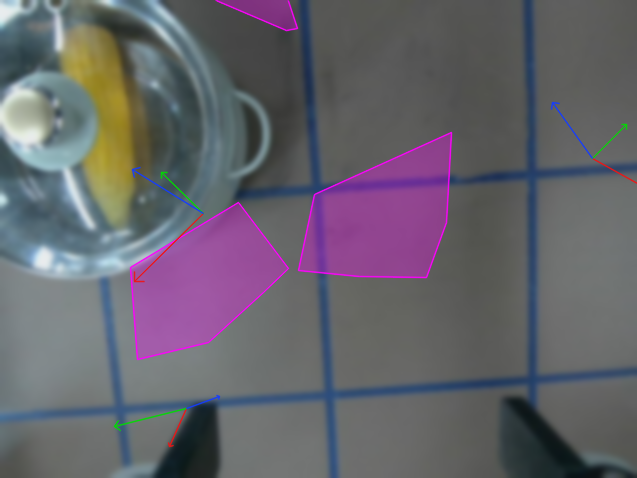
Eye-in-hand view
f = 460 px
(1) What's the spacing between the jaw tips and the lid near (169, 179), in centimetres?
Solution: 32.3 centimeters
